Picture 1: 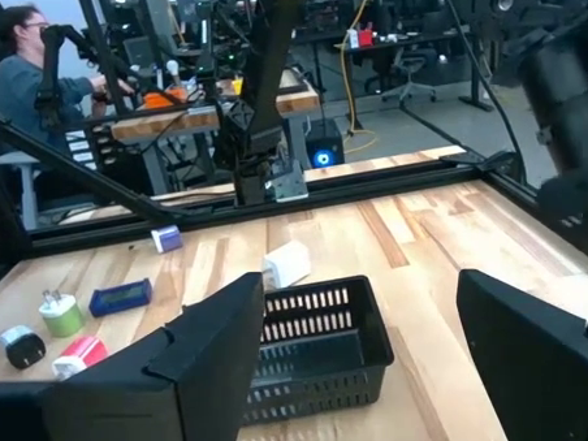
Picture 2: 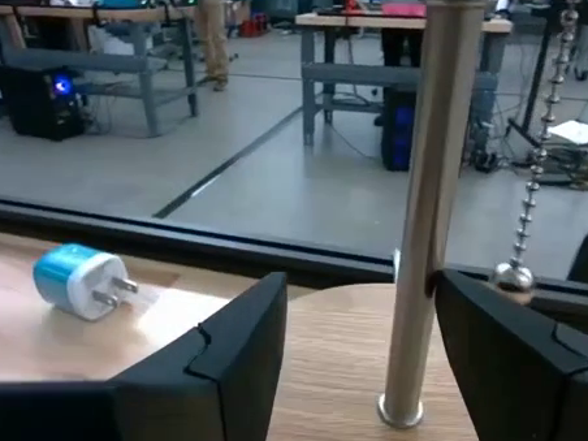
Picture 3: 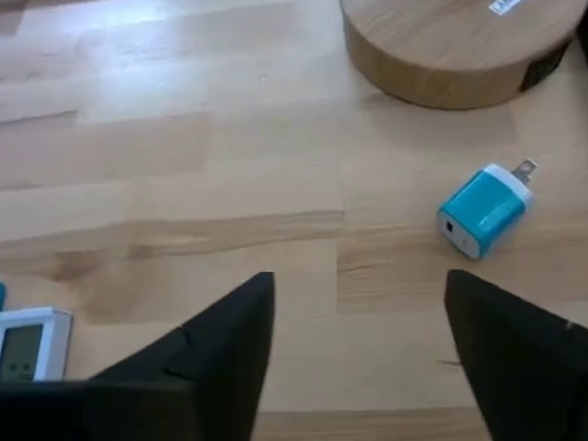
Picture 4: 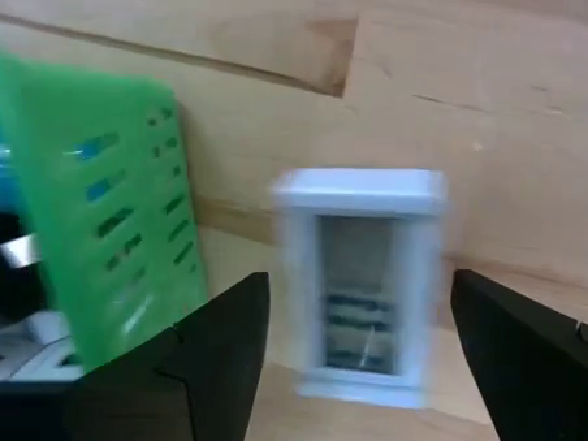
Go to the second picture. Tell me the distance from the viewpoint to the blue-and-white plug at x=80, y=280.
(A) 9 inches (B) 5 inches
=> A
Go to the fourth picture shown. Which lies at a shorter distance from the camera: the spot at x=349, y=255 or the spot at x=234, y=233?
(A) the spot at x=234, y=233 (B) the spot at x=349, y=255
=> B
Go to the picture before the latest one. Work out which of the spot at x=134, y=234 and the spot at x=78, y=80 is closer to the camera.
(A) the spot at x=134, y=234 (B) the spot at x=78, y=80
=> A
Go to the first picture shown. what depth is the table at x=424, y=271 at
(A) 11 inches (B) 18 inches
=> B
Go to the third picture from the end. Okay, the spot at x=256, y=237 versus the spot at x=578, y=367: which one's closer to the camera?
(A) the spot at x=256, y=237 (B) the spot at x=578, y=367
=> B
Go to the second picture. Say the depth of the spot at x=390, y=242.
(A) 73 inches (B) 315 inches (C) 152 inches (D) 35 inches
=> A
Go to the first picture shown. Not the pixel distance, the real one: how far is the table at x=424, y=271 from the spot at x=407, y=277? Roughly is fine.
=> 1 inch
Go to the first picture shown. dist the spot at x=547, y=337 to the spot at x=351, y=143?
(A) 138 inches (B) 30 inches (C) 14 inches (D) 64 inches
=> A
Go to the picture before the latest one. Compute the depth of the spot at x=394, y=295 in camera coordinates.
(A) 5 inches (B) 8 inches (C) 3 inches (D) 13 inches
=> B
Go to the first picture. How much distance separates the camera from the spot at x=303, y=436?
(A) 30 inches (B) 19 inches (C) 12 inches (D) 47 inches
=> C
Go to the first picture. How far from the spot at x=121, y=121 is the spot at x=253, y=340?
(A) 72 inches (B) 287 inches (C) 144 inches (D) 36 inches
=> A
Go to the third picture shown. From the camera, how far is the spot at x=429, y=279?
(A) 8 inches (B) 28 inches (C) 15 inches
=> A
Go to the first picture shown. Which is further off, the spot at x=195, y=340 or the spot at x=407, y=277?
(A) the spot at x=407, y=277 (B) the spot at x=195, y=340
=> A
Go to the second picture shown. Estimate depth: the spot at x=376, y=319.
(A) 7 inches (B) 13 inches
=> A
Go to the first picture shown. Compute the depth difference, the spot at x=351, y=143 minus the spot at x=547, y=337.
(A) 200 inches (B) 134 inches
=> B
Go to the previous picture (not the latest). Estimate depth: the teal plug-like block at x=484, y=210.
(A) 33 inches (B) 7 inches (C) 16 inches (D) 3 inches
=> B
